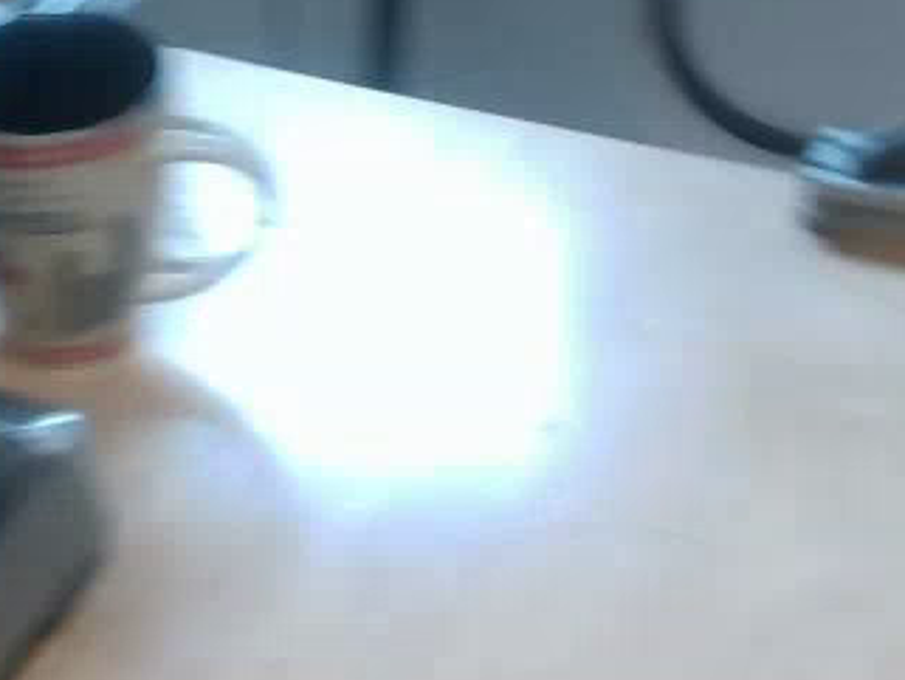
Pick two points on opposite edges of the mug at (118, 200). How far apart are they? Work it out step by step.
Actual size ≈ 10.4 cm
Edges: (54, 16), (153, 301)
Size in the image = √((153 - 54)² + (301 - 16)²) = 302 px
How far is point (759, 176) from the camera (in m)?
0.658
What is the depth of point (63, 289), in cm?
56.8
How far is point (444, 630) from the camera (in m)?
0.485
